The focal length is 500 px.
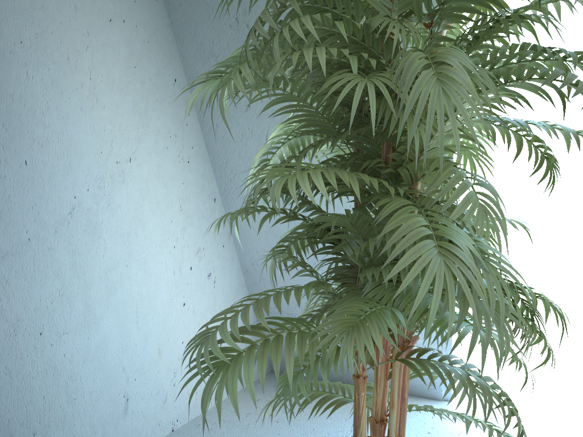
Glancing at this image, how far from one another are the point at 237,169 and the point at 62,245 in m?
0.98

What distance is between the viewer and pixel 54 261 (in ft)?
5.19

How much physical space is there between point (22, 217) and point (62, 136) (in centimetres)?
29

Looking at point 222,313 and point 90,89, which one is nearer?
point 222,313

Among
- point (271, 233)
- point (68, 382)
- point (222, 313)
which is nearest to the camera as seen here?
point (222, 313)

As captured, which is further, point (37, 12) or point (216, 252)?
point (216, 252)

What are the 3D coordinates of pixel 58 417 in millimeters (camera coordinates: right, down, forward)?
(-750, 640, 1624)

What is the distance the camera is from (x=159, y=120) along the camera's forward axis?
2044 mm

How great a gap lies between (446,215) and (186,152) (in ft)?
5.26

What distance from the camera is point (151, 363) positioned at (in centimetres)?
207

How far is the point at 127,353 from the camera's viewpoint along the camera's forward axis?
193cm

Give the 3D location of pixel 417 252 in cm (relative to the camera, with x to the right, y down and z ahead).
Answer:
(18, 5, 70)

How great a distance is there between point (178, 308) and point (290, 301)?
768 mm

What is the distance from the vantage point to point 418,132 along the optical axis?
39.6 inches

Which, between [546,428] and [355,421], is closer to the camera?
[355,421]

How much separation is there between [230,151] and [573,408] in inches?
91.5

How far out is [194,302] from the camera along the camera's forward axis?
2364mm

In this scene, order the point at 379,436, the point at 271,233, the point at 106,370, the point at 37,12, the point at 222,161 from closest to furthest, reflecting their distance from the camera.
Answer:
the point at 379,436
the point at 37,12
the point at 106,370
the point at 222,161
the point at 271,233

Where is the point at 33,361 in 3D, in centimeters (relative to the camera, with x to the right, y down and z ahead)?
(-78, 43, 153)

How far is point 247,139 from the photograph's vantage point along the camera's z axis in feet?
7.52

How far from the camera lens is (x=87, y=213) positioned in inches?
67.1

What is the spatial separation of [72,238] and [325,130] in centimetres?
96

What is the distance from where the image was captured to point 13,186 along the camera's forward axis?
1.43 m
